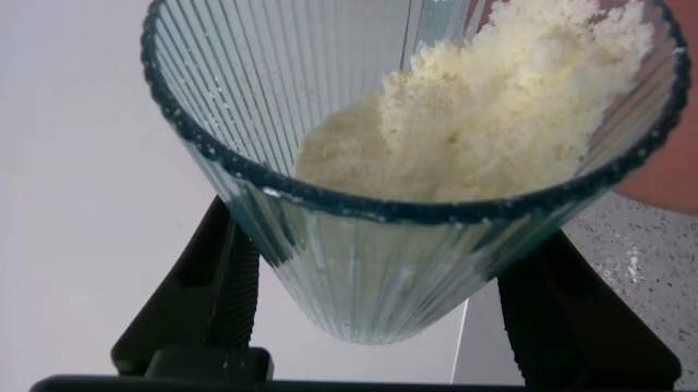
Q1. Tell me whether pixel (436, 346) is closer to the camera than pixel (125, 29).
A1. No.

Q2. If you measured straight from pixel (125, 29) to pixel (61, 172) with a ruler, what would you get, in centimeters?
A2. 17.0 cm.

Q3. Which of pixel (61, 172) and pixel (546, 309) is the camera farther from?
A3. Pixel (61, 172).

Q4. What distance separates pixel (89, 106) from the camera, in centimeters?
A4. 34.9 cm.

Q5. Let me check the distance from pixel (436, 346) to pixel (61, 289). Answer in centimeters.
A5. 58.6 cm.

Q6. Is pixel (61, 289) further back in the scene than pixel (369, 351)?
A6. No.

